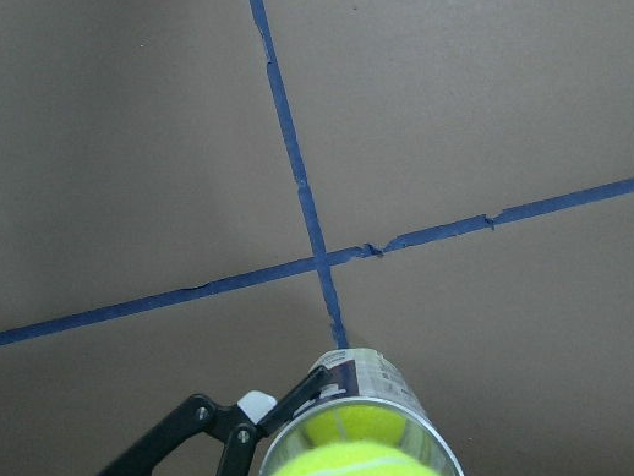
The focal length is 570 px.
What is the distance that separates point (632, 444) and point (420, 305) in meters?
0.174

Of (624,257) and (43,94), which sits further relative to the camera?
(43,94)

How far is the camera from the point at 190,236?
43.0 centimetres

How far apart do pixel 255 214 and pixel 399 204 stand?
109mm

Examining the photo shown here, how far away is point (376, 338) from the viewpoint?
41.2 centimetres

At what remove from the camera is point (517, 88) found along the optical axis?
0.427m

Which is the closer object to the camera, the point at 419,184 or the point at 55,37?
the point at 419,184

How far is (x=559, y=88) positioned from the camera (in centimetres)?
42.5

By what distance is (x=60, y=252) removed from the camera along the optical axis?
434mm

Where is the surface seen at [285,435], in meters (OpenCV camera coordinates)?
(-0.012, 0.077, 0.220)

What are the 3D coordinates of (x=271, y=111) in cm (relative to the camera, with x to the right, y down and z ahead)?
(-3.5, -9.7, 43.7)

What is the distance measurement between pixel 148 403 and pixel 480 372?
0.244 meters

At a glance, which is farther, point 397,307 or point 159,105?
point 159,105

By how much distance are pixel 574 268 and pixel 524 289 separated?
39 millimetres

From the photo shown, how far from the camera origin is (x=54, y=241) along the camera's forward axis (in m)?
0.436

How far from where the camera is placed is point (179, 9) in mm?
451

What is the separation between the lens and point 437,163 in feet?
1.392

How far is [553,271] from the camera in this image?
16.14 inches

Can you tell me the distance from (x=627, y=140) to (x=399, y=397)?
29.7cm

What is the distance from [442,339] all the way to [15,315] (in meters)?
0.324

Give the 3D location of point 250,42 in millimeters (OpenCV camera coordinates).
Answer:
(-52, -153, 444)
